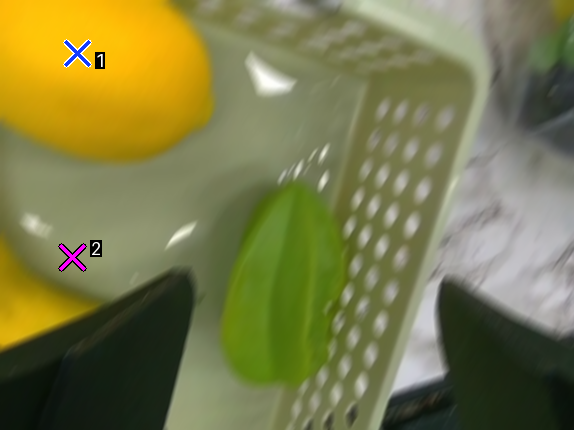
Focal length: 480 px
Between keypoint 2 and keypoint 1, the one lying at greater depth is keypoint 2.
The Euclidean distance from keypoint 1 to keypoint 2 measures 104 millimeters.
